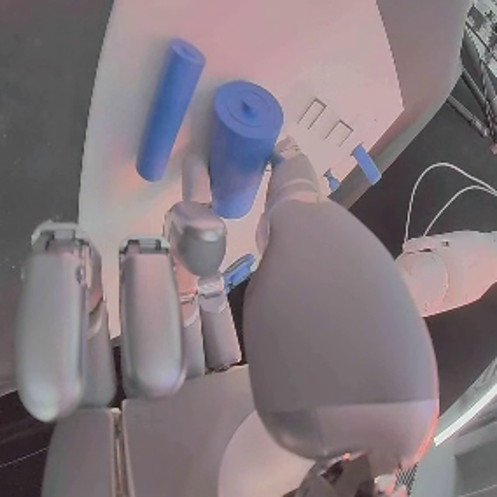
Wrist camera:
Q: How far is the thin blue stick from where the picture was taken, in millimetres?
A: 84mm
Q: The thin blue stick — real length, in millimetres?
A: 53mm
